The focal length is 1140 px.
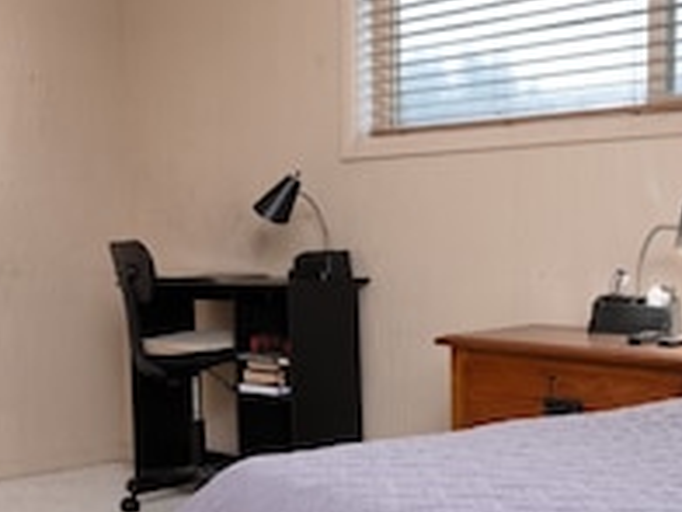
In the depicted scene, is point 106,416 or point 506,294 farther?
point 106,416

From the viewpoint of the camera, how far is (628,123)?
338cm

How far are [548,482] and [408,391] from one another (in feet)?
8.27

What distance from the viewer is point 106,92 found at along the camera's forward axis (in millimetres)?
4861

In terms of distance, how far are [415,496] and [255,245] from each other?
3095 millimetres

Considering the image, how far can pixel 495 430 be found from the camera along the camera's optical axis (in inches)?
68.8

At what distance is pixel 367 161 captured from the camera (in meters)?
3.99

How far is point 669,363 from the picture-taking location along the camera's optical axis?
278 cm

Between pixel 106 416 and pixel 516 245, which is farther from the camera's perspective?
pixel 106 416

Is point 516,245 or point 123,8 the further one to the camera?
point 123,8

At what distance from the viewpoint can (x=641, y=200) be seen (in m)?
3.36

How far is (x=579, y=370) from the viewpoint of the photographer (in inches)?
118

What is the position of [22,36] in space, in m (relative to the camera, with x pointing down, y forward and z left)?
(-0.91, 4.53, 1.30)

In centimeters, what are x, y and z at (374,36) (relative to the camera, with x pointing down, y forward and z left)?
(-75, 402, -10)

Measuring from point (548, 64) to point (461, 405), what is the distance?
1.07 metres

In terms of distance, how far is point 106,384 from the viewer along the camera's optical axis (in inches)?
192

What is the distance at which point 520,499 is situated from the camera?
4.32 ft

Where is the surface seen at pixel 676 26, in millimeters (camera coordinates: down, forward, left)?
(-624, 3344, -872)

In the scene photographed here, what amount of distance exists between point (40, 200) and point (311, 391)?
152 centimetres

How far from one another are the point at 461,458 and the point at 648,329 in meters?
1.67

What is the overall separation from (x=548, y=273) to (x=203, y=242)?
5.07 feet
